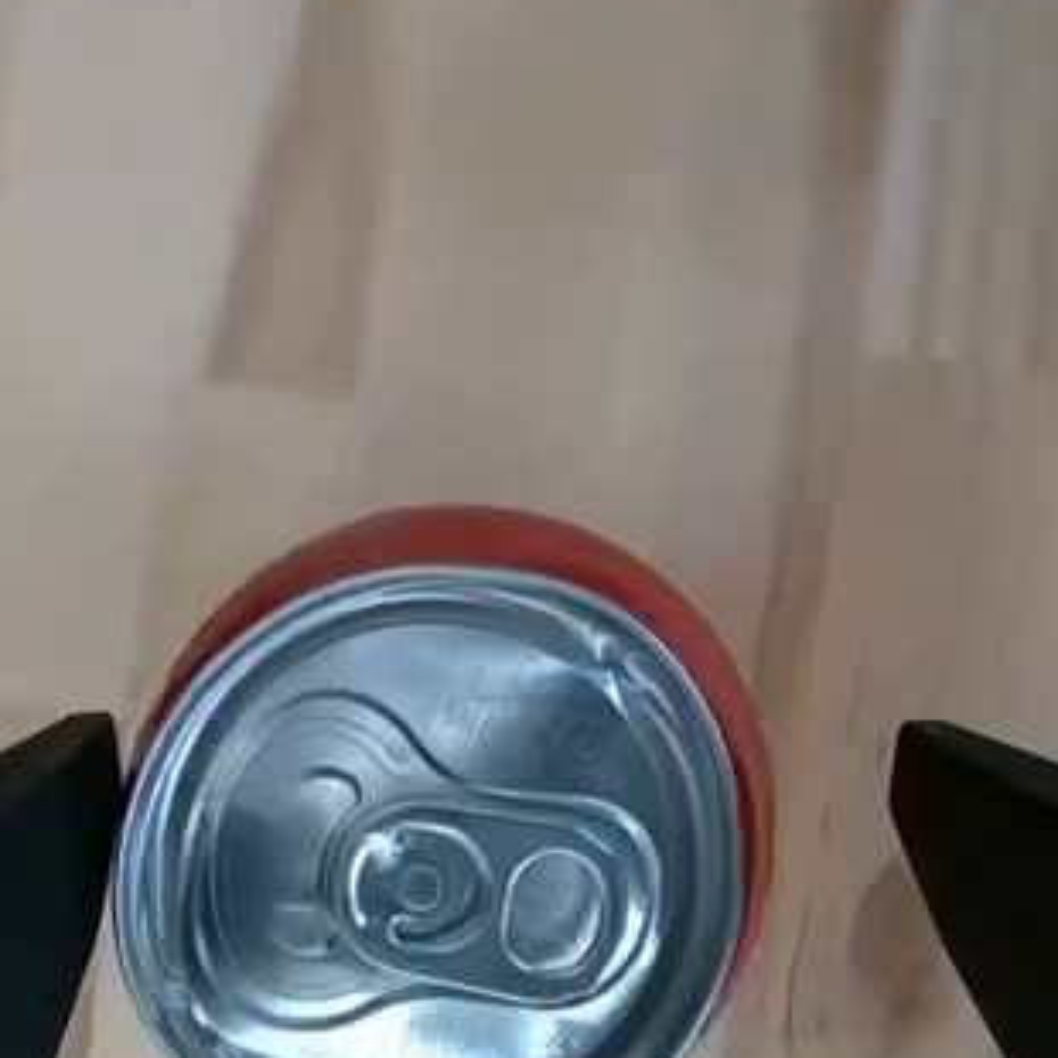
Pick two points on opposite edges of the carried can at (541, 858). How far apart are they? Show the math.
Actual span ≈ 5.8 cm
Opposite edges: (133, 788), (765, 897)
Span in the image = √((765 − 133)² + (897 − 788)²) = 641 px
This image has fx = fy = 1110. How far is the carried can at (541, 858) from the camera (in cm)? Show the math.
Distance = focal length × actual span / span in the image = 1110 × 5.8 / 641 = 10.0 cm
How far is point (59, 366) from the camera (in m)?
0.227
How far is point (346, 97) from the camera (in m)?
0.221
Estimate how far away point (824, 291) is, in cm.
21.1
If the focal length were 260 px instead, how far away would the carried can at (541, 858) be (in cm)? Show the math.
Distance = focal length × actual span / span in the image = 260 × 5.8 / 641 = 2.4 cm
